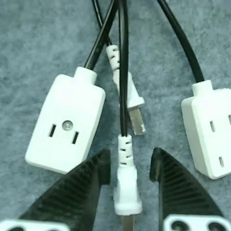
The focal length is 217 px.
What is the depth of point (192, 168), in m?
0.149
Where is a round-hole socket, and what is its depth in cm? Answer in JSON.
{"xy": [65, 125], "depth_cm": 11.8}
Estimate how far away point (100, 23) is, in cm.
13.7
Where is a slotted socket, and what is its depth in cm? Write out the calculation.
Pixel: (216, 130)
Edge pixels: (202, 81), (227, 174)
Size in the image = √((227 − 202)² + (174 − 81)²) = 96 px
Physical size ≈ 5.8 cm
Depth = focal length × physical size / size in the image = 217 × 5.8 / 96 = 13.1 cm
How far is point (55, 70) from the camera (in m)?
0.135
